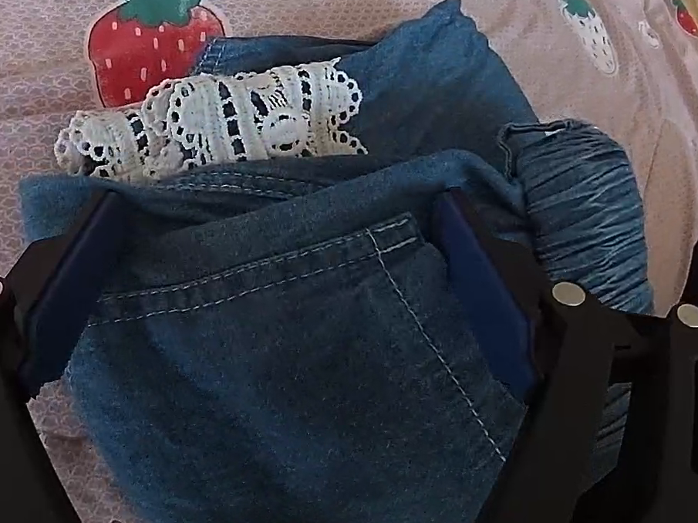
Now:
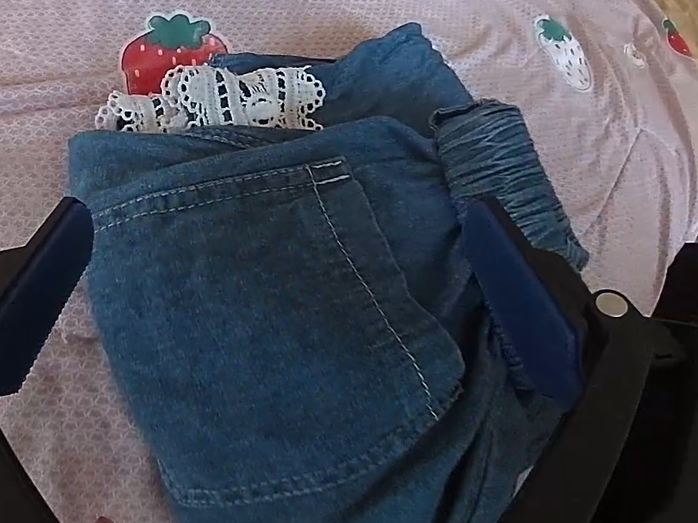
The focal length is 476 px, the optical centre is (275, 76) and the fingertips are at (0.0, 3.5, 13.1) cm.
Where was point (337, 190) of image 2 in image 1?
[409, 262]
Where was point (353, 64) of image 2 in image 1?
[393, 53]
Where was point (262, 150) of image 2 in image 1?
[301, 207]
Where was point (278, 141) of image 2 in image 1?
[315, 184]
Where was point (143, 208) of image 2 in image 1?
[159, 306]
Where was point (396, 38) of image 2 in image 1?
[438, 18]
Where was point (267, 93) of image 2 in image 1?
[289, 106]
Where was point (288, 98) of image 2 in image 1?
[316, 108]
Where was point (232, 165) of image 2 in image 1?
[265, 238]
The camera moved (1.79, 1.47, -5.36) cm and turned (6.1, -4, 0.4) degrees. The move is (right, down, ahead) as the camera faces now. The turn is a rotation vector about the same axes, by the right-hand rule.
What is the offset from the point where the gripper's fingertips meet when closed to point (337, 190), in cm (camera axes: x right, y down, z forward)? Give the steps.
In image 1: (409, 262)
Lens distortion: noticeable, but triangulation still works here
Corrected for the turn = (409, 262) rotated by (-6.1, 4, -0.4) degrees = (455, 327)
Shift in y = 327 - 190 = 137 px
Pixels from centre = 327 - 76 = 251 px
Depth = (focal length * move down - pixels from centre * move ahead) / shift = (476 * 1.47 - 251 * (-5.36)) / 137 = (699.72 - (-1345.36)) / 137 = 2045.08 / 137 = 14.9 cm
Right of the camera = (x - centre x) * depth / focal length = (337 - 275) * 14.9 / 476 = 1.9 cm
Down from the camera = (y - centre y) * depth / focal length = (190 - 76) * 14.9 / 476 = 3.6 cm
Offset = (right, down, depth) - fingertips = (1.9, 3.6, 14.9) - (0.0, 3.5, 13.1) = (1.9, 0.1, 1.8) cm
Between the fingers? no
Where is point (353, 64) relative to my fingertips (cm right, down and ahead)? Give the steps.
In image 1: (393, 53)
Lens distortion: small
Corrected for the turn = (393, 53) rotated by (-6.1, 4, -0.4) degrees = (429, 103)
Shift in x = 429 - 353 = 76 px
Pixels from centre = 429 - 275 = 154 px
Depth = (focal length * move right - pixels from centre * move ahead) / shift = (476 * 1.79 - 154 * (-5.36)) / 76 = (852.04 - (-825.44)) / 76 = 1677.48 / 76 = 22.1 cm
Right of the camera = (x - centre x) * depth / focal length = (353 - 275) * 22.1 / 476 = 3.6 cm
Down from the camera = (y - centre y) * depth / focal length = (64 - 76) * 22.1 / 476 = -0.6 cm
Offset = (right, down, depth) - fingertips = (3.6, -0.6, 22.1) - (0.0, 3.5, 13.1) = (3.6, -4.1, 9.0) cm
Between the fingers? no
